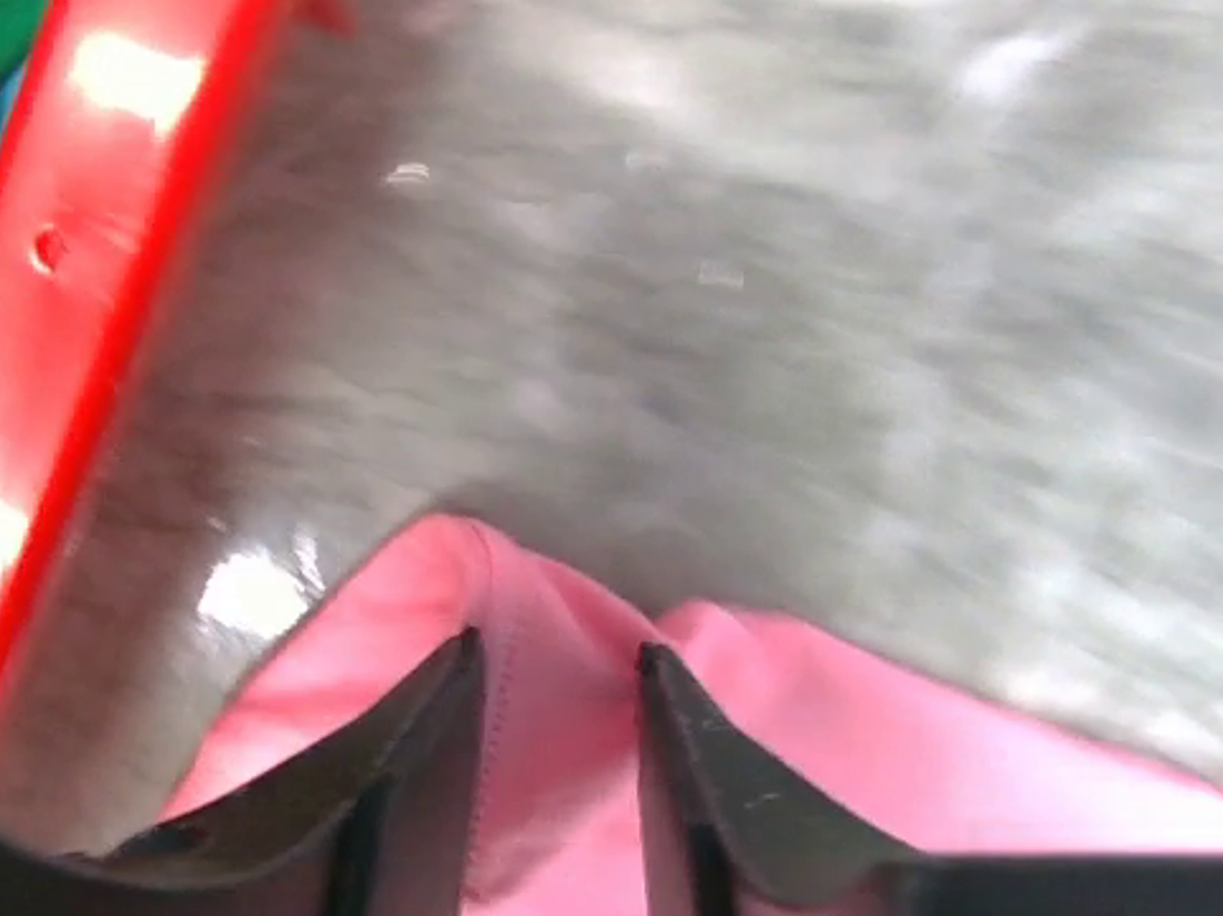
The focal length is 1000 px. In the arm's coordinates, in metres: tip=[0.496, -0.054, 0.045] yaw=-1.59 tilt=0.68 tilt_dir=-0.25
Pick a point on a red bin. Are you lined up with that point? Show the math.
Red bin: pixel (72, 285)
Going straight down, the gripper lands at: (546, 633)
Error right in the picture ≈ -0.046 m
Error up in the picture ≈ 0.052 m
Picture right, in the arm's axes = (cos(yaw), sin(yaw)) = (cos(-1.59), sin(-1.59)) = (-0.019, -1.000)
Picture up, in the arm's axes = (-sin(yaw), cos(yaw)) = (1.000, -0.019)
Move = error right × picture right + error up × picture up = -0.046 × (-0.019, -1.000) + 0.052 × (1.000, -0.019) = (0.053, 0.045) m
Goal = tip + move = (0.496, -0.054) + (0.053, 0.045) = (0.549, -0.009) m
Distance to move = √(0.053² + 0.045²) = 0.070 m
Lined up (within 0.02 m)? 0.070 ≥ 0.02, so no
